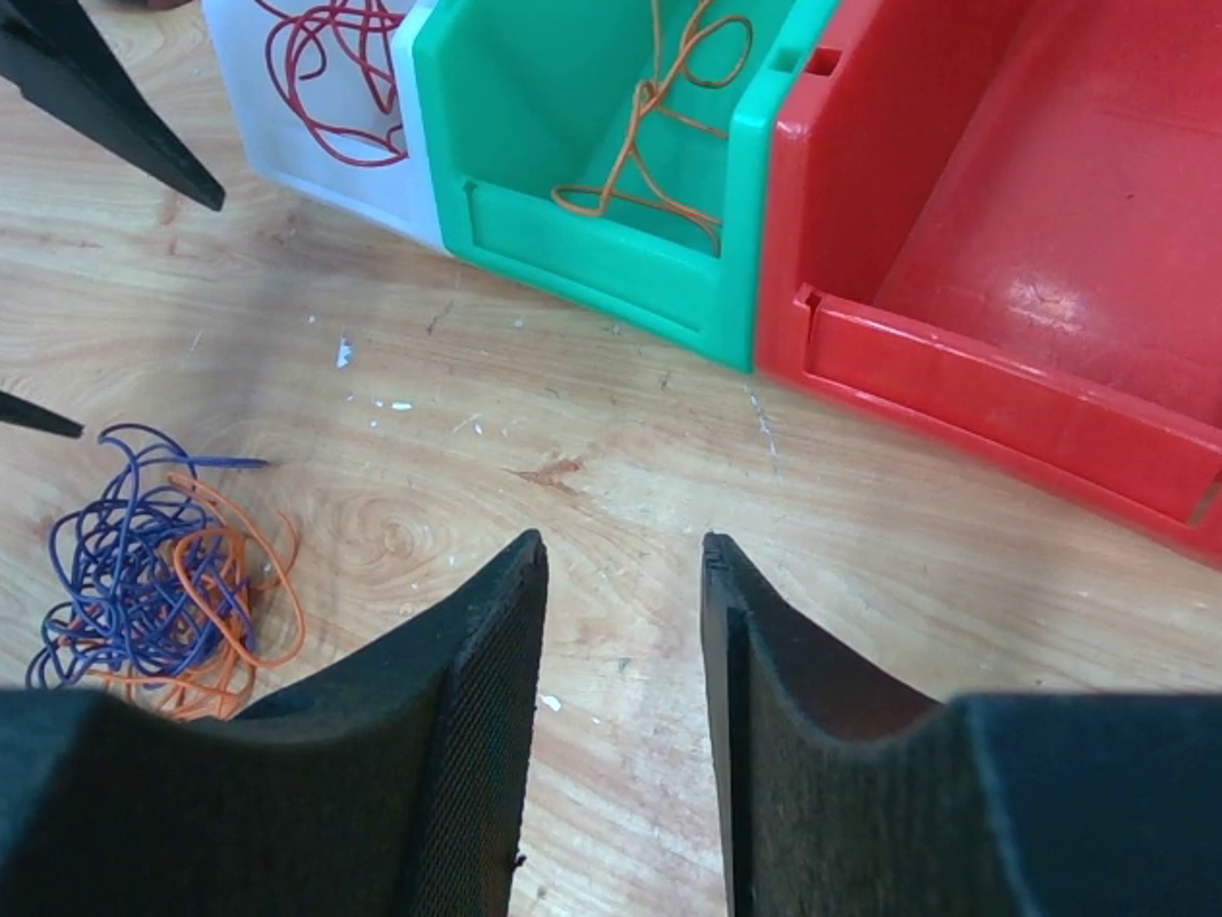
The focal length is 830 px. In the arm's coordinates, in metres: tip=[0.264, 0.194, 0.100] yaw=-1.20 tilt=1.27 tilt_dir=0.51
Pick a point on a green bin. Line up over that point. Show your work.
Green bin: at (524, 202)
Going straight down, the gripper lands at: (767, 631)
Gap right in the picture: about -0.055 m
Gap up in the picture: about 0.121 m
Picture right, in the arm's axes = (cos(yaw), sin(yaw)) = (cos(-1.20), sin(-1.20)) = (0.362, -0.932)
Picture up, in the arm's axes = (-sin(yaw), cos(yaw)) = (0.932, 0.362)
Move = gap right * picture right + gap up * picture up = -0.055 * (0.362, -0.932) + 0.121 * (0.932, 0.362) = (0.093, 0.095) m
Target = tip + move = (0.264, 0.194) + (0.093, 0.095) = (0.357, 0.289) m
Length of the move = sqrt(0.093^2 + 0.095^2) = 0.133 m
Lined up before the move (within 0.02 m)? 0.133 >= 0.02, so no
